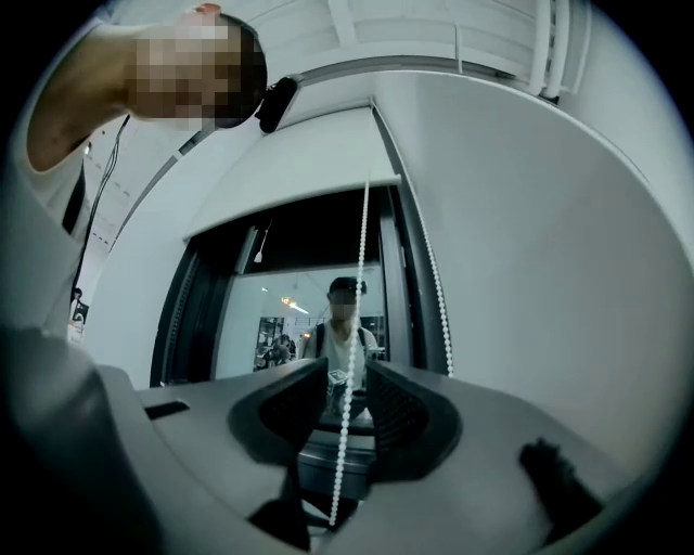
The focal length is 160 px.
**Question:** I need to know: is the blind @ 303,173 nearer the camera than point 300,139 is?
**Answer:** yep

**Question:** Compute the depth of point 267,164 in camera coordinates. Measure in centimeters. A rough figure will do. Tell me briefly.
**Answer:** Estimated at 52cm.

**Question:** What's the camera's distance to point 223,186? Measure in centimeters. A rough figure will do. Answer in a sentence.
**Answer:** The depth is 54cm.

**Question:** Compare the depth of point 411,285 and point 425,315; which is closer to the camera? Tell me briefly.
**Answer:** Should be point 425,315.

**Question:** Depth estimate for point 209,169, please. Measure in centimeters. A rough figure will do. Tell me briefly.
**Answer:** Estimated at 52cm.

**Question:** Estimate the camera's range to point 407,346. Measure in centimeters. A rough figure will do. Answer in a sentence.
**Answer:** The depth is 23cm.

**Question:** Between the blind @ 303,173 and point 407,346, how far is it? Measure in centimeters. A rough figure will do. Tell me briefly.
**Answer:** roughly 49cm

